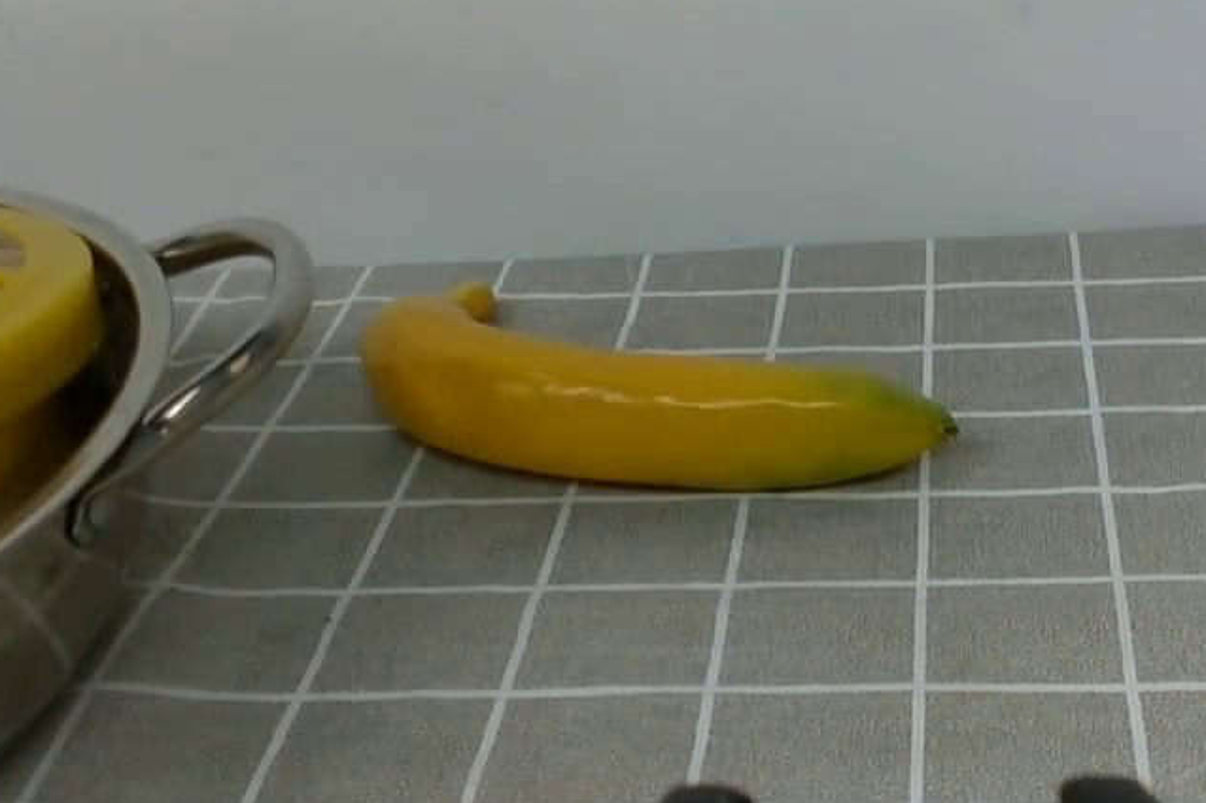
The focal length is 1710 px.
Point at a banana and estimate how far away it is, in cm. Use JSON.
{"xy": [666, 420], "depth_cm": 45.0}
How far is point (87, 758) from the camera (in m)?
0.378
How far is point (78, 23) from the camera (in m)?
0.561
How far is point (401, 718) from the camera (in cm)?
38.5
